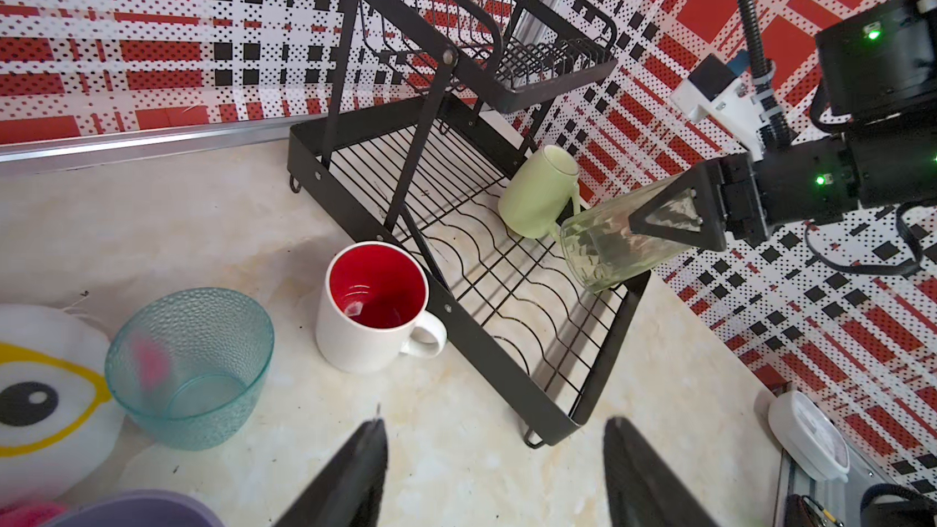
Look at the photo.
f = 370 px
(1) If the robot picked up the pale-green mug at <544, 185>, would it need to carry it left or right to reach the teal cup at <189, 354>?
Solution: Left
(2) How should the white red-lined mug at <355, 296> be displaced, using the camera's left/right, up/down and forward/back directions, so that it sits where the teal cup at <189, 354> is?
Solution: 8.3 cm left, 2.1 cm down, 9.8 cm back
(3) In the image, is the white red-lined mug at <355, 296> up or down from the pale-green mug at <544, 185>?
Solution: Down
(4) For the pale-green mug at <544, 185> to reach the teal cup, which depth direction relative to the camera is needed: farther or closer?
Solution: Closer
